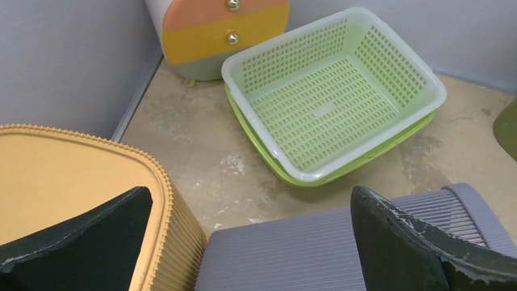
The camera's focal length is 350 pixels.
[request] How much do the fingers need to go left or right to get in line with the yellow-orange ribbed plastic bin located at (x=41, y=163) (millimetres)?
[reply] 186 mm to the left
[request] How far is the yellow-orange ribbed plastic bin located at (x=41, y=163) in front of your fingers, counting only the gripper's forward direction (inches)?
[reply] 3.8 in
